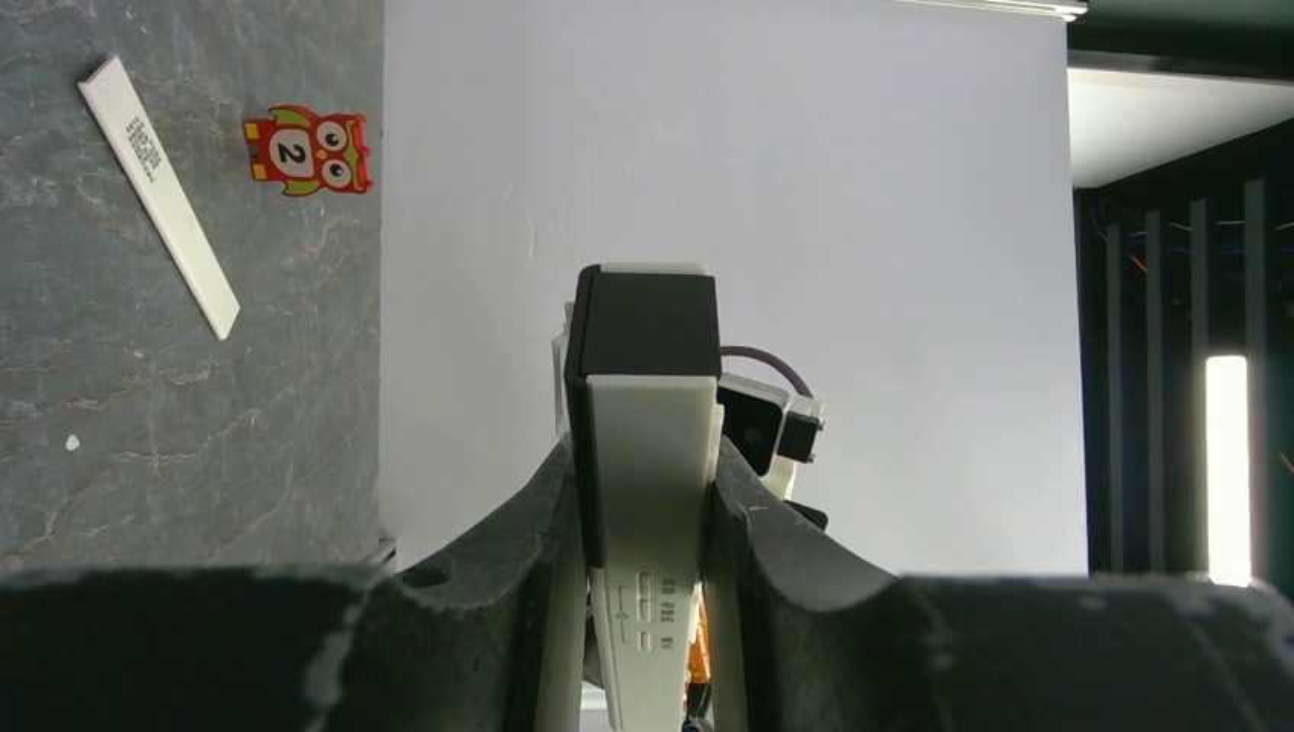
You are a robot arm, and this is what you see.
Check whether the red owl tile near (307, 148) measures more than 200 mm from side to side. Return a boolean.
False

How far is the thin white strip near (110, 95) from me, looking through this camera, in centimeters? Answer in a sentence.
The z-distance from the camera to the thin white strip near (110, 95) is 27.6 cm.

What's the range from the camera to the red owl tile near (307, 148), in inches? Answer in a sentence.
From the viewpoint of this photo, the red owl tile near (307, 148) is 16.3 in away.

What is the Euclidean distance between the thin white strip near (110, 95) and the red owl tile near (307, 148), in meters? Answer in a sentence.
The straight-line distance between the thin white strip near (110, 95) and the red owl tile near (307, 148) is 0.141 m.

